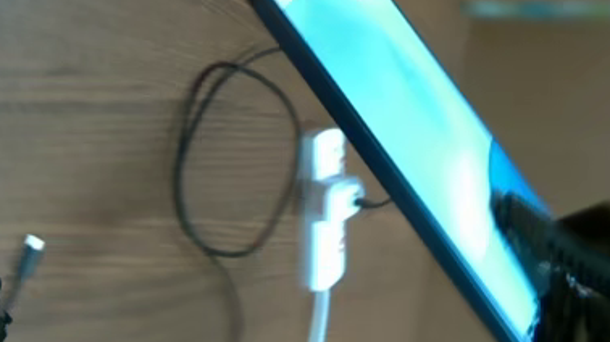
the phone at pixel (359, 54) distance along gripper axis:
0.093 m
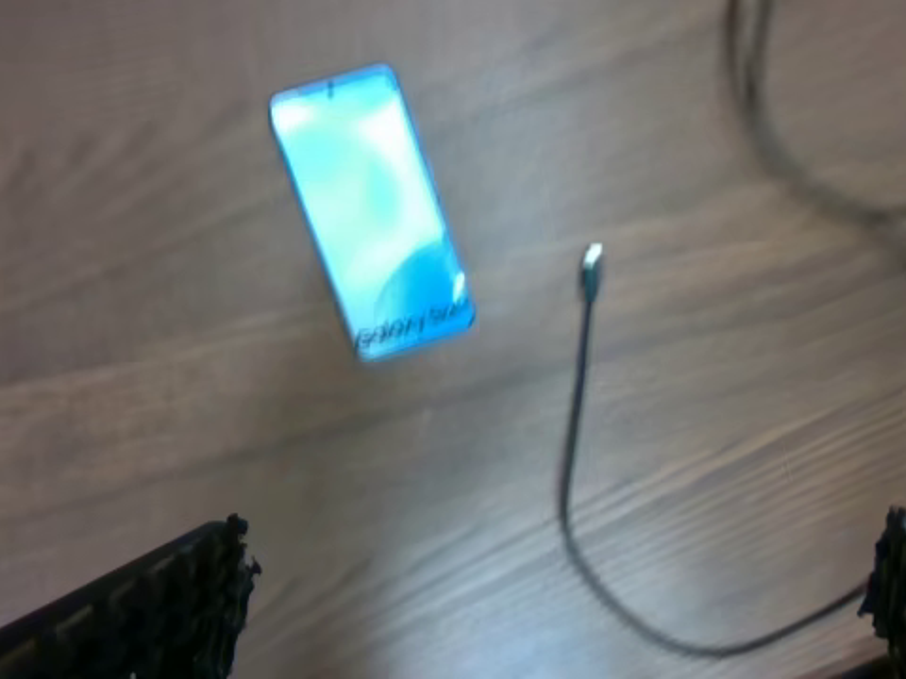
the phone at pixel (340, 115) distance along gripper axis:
0.298 m
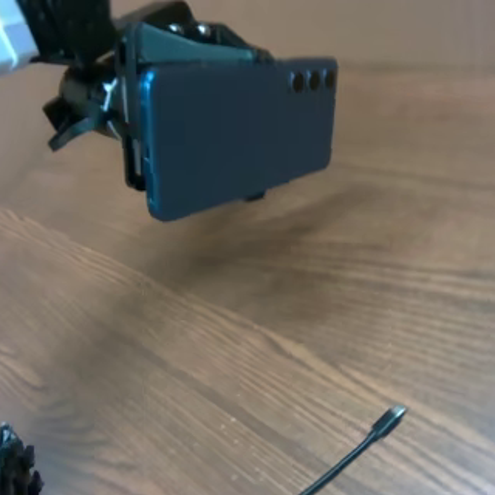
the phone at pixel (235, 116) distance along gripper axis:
0.215 m
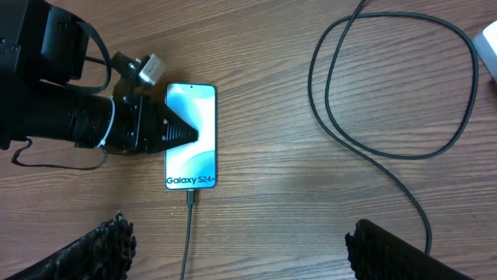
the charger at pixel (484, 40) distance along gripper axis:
0.245 m
